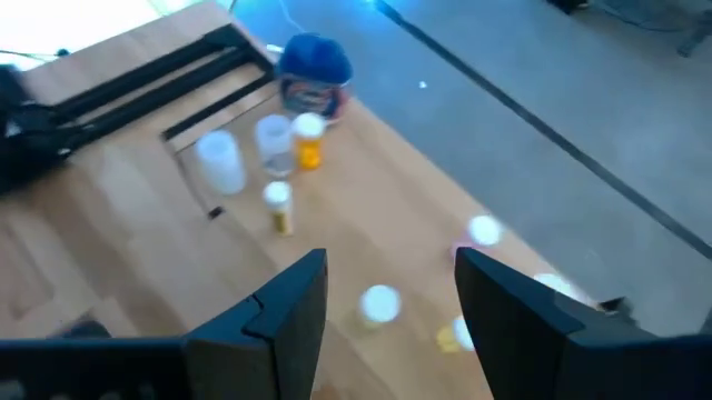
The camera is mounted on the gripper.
Work out how far the bottle at (216, 146) is from the camera's viewpoint. Round it.

30 cm from the camera.

need to line the fingers up with the bottle at (216, 146), which way, left or right?

Left, as far as I can tell.

